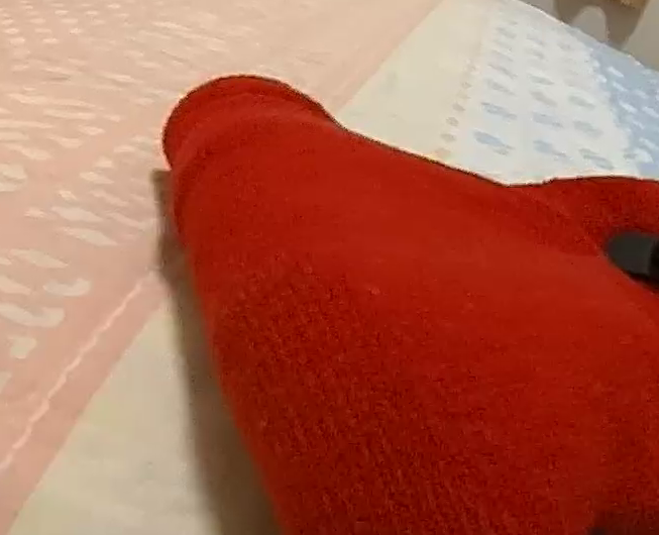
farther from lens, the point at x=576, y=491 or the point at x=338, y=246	The point at x=338, y=246
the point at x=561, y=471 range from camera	3.5 inches
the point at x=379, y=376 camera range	3.8 inches
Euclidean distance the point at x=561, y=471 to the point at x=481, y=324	1.2 inches
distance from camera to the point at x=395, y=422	3.6 inches
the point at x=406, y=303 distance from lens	4.2 inches
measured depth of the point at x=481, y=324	4.2 inches
